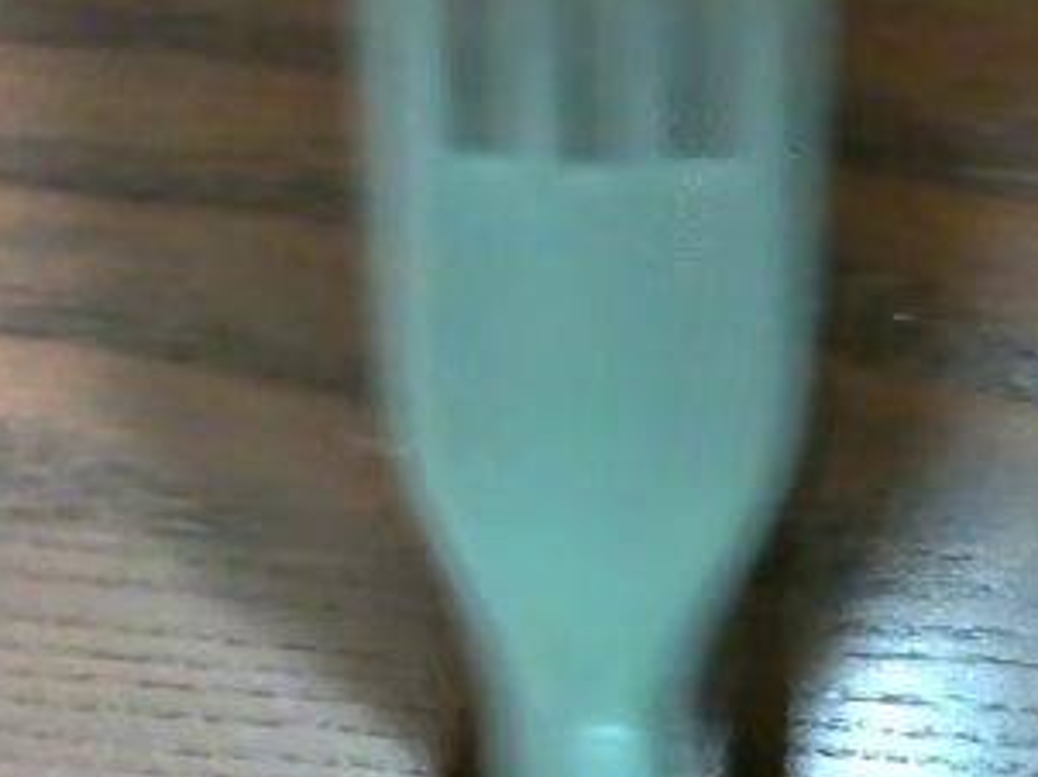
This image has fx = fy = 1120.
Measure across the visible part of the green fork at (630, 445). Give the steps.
Actual size: about 2.9 cm
Edge pixels: (396, 445), (795, 445)
Size in the image = 795 - 396 = 399 px
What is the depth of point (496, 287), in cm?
7.5
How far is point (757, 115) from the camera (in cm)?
6.9
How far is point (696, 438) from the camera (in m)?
0.079
